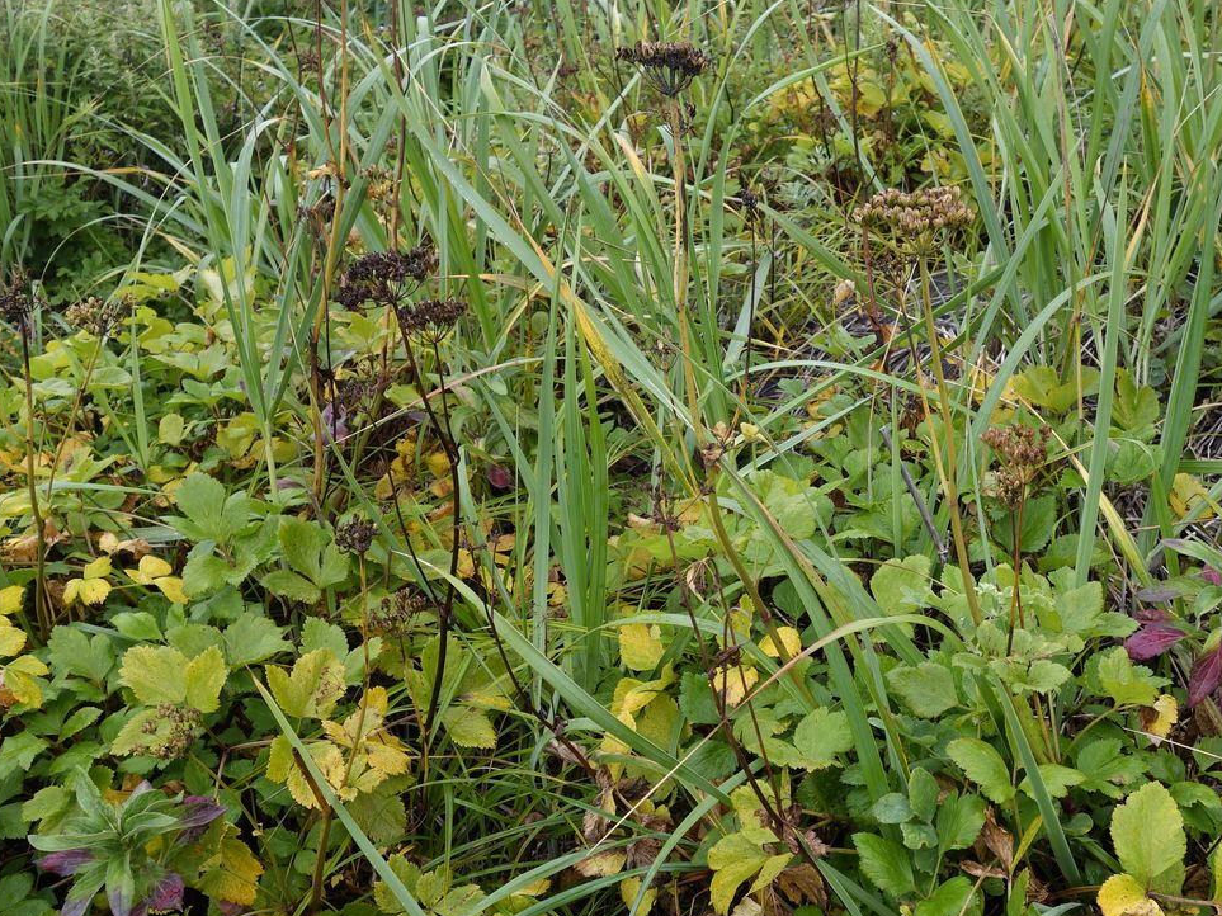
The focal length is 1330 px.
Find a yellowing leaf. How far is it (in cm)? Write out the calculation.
Location: (1151, 837)
Opposite edges: (1140, 788), (1162, 893)
Apparent size = √((1162 − 1140)² + (893 − 788)²) = 107 px
Physical size ≈ 6.1 cm
Distance = focal length × physical size / apparent size = 1330 × 6.1 / 107 = 75.8 cm
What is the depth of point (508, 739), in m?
1.01
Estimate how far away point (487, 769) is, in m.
0.97
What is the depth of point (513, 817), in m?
0.95
